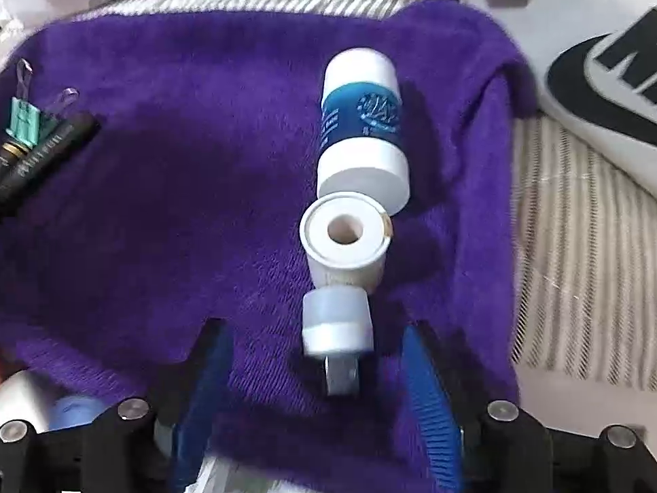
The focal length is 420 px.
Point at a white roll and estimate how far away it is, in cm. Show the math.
Location: (345, 230)
Endpoints: (340, 284), (350, 192)
Span in the image = √((350 − 340)² + (284 − 192)²) = 93 px
Actual span ≈ 3.2 cm
Distance = focal length × actual span ÷ span in the image = 420 × 3.2 ÷ 93 = 14.5 cm
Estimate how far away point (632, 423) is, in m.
0.111
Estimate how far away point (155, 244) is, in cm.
17.6
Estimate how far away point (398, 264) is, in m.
0.162
